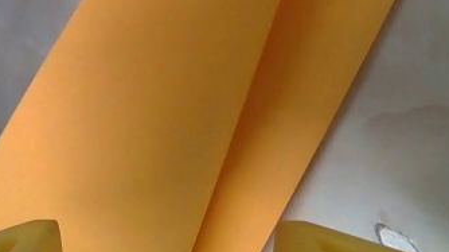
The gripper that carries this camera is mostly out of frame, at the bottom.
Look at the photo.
### If the end effector travels 5 cm straight along where it's pointed, does it stop short of the paper near (172, 119)?
no

### how far left-right is the paper near (172, 119) relative to the hand
The left/right gap between the gripper fingers and the paper near (172, 119) measures 0.1 cm to the right.

### Homework: in the wrist camera image, how far above or below the gripper axis is the paper near (172, 119)?
The up/down offset of the paper near (172, 119) from the tool axis, in the gripper's own frame, is 1.2 cm up.

